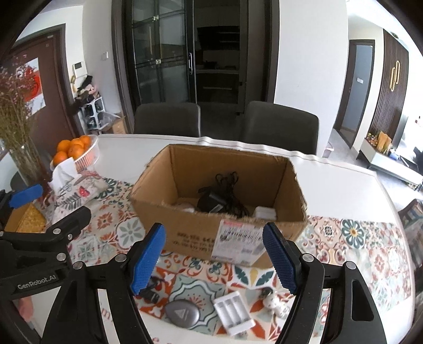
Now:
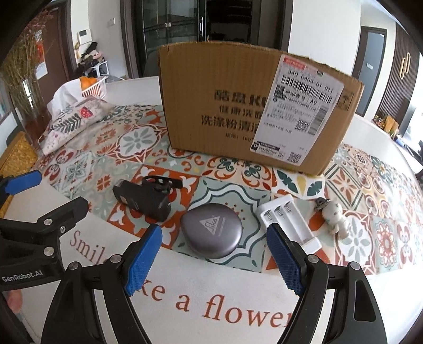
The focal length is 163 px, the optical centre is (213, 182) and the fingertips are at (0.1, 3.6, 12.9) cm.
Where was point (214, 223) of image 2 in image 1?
[182, 312]
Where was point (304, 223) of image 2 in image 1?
[245, 309]
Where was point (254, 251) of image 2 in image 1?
[209, 323]
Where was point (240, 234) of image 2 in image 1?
[198, 318]
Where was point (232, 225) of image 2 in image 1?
[192, 314]
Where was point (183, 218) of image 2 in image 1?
[165, 307]
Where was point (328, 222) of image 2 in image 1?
[266, 307]
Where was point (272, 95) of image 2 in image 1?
[218, 238]
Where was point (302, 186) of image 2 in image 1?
[253, 278]
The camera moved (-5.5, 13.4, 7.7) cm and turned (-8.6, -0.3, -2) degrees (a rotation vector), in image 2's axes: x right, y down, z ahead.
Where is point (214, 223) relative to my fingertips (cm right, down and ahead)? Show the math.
In image 1: (182, 312)
Lens distortion: too large to triangulate
Depth ≈ 14.3 cm
Right of the camera = (x − centre x) × depth / focal length = (214 − 213) × 14.3 / 163 = 0.1 cm
Down from the camera = (y − centre y) × depth / focal length = (223 − 182) × 14.3 / 163 = 3.6 cm
Offset = (right, down, depth) − fingertips = (0.1, 3.6, 14.3) − (0.1, 3.6, 12.9) = (0.0, 0.0, 1.4) cm
Between the fingers? maybe
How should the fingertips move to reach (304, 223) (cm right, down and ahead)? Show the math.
In image 1: (245, 309)
Lens distortion: significant, but it mostly cancels in the depth
Corrected for the turn = (245, 309) rotated by (8.6, 0.3, 2) degrees = (239, 275)
Parallax in x = 239 − 304 = -65 px
Pixels from centre = 239 − 213 = 26 px
Depth = (focal length × move right − pixels from centre × move ahead) / parallax = (163 × (-5.5) − 26 × 7.7) / (-65) = (-896.5 − 200.2) / (-65) = -1096.7 / (-65) = 16.9 cm
Right of the camera ≈ 10.8 cm
Down from the camera ≈ 4.9 cm
Offset = (right, down, depth) − fingertips = (10.8, 4.9, 16.9) − (0.1, 3.6, 12.9) = (10.7, 1.3, 4.0) cm
Between the fingers? no
